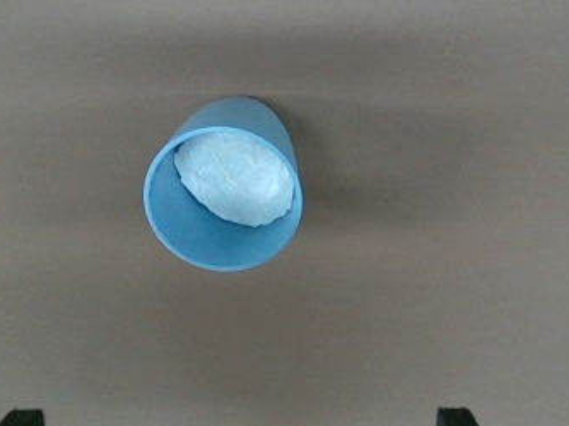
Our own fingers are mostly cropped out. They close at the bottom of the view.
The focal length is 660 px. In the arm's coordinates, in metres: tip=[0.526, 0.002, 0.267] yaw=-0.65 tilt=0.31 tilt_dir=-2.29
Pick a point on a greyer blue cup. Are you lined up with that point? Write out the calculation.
Greyer blue cup: at (204, 240)
Where the gripper would land: (272, 133)
Offset right in the picture ≈ -0.037 m
Offset up in the picture ≈ -0.053 m
Picture right, in the arm's axes = (cos(yaw), sin(yaw)) = (cos(-0.65), sin(-0.65)) = (0.796, -0.605)
Picture up, in the arm's axes = (-sin(yaw), cos(yaw)) = (0.605, 0.796)
Move = offset right × picture right + offset up × picture up = -0.037 × (0.796, -0.605) + (-0.053) × (0.605, 0.796) = (-0.062, -0.020) m
New position = tip + move = (0.526, 0.002) + (-0.062, -0.020) = (0.464, -0.018) m
Length of the move = √((-0.062)² + (-0.020)²) = 0.065 m
Lined up (within 0.02 m)? 0.065 ≥ 0.02, so no
